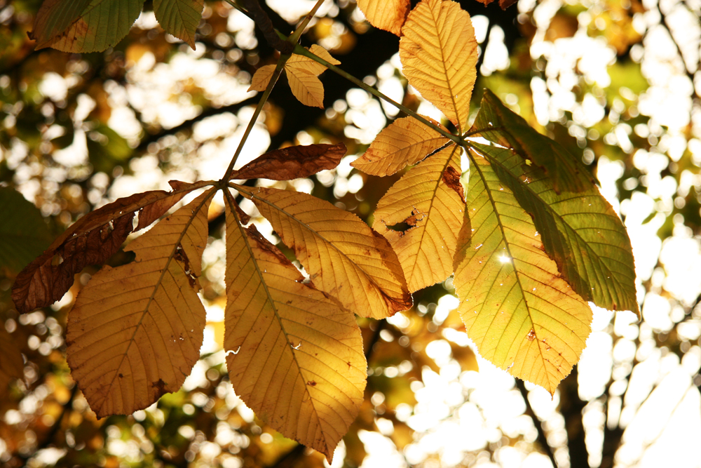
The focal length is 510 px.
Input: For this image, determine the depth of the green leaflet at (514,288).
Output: 27.6 centimeters.
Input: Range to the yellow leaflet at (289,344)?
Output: 27.4 centimeters.
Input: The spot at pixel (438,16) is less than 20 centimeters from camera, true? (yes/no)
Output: No.
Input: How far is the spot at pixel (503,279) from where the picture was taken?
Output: 27.7 centimeters.
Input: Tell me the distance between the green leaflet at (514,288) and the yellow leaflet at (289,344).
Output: 12.4 centimeters.
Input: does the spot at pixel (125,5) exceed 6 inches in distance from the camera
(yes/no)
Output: Yes.
